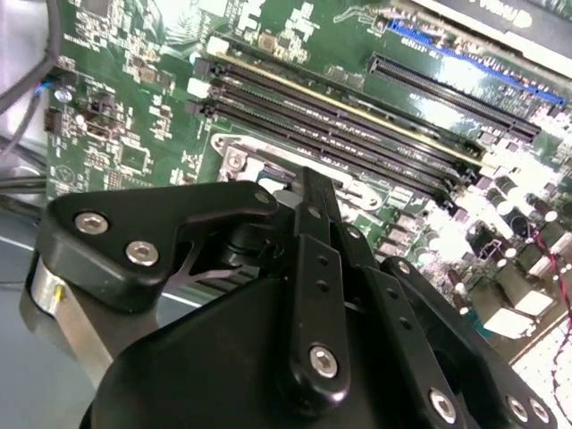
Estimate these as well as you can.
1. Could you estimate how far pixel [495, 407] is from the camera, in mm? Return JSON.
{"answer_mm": 80}
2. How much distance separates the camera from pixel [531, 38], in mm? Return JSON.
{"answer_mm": 101}
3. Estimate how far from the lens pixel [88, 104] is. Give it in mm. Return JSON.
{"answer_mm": 193}
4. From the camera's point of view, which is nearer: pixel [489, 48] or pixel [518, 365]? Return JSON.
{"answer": "pixel [489, 48]"}
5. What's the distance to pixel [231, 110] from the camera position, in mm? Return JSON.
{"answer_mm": 185}
